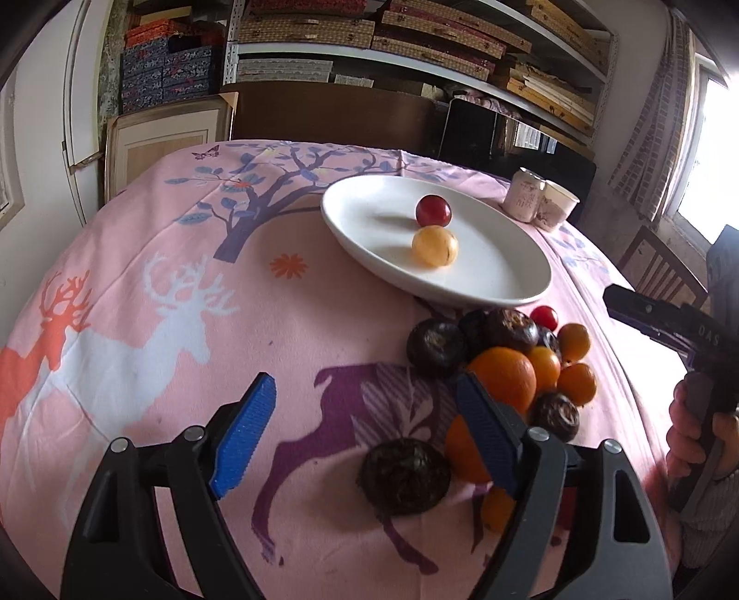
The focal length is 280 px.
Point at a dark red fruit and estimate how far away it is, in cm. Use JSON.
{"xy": [433, 210], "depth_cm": 29.8}
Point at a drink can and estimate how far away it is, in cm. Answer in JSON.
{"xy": [524, 194], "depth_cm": 41.1}
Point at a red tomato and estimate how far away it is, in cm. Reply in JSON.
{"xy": [544, 316], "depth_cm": 22.2}
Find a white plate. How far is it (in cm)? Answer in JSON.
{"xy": [485, 286], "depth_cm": 25.8}
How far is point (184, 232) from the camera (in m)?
0.243
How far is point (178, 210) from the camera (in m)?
0.269
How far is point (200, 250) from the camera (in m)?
0.230
